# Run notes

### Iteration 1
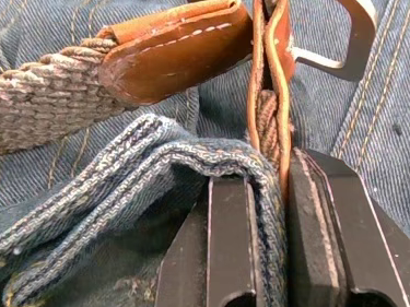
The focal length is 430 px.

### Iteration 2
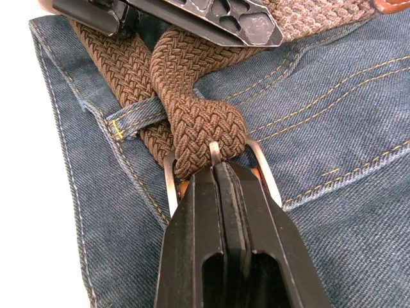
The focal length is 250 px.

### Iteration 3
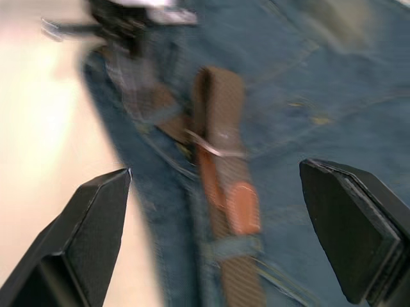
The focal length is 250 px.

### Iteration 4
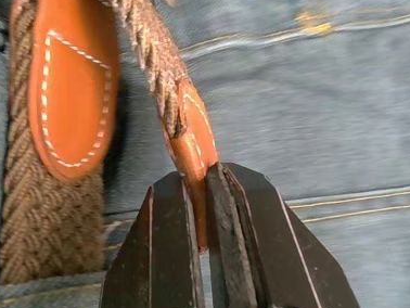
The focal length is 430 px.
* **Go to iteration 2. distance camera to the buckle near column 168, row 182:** 0.10 meters
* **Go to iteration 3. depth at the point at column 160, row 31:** 0.25 meters
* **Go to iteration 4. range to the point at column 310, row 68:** 0.19 meters
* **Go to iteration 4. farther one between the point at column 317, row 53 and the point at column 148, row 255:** the point at column 317, row 53
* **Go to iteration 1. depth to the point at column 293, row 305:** 0.06 meters
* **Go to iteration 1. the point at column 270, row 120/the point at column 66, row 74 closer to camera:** the point at column 270, row 120
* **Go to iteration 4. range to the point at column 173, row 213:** 0.07 meters
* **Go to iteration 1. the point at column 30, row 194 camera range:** 0.12 meters
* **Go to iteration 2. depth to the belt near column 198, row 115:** 0.10 meters
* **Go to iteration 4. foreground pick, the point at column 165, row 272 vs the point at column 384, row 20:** the point at column 165, row 272
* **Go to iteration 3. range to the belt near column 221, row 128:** 0.20 meters
